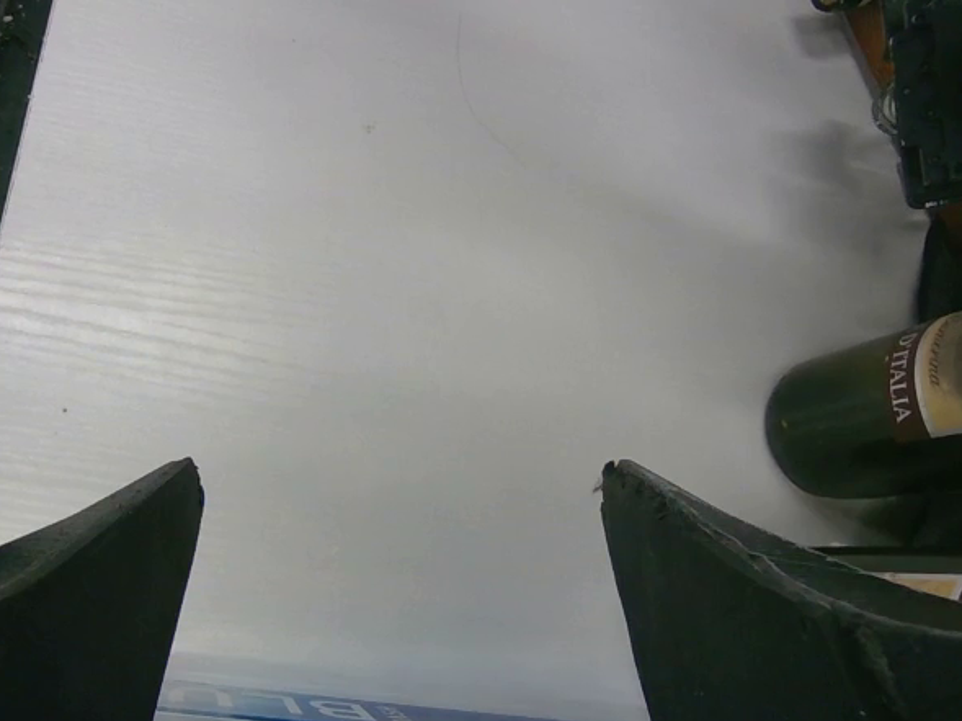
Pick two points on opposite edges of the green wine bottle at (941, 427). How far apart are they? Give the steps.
True size: about 6.9 cm
Edge pixels: (931, 323), (947, 487)
Apparent size = sqrt((947 - 931)^2 + (487 - 323)^2) = 165 px
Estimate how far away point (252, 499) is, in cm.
28.2
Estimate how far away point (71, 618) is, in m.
0.092
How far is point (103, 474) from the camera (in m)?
0.268
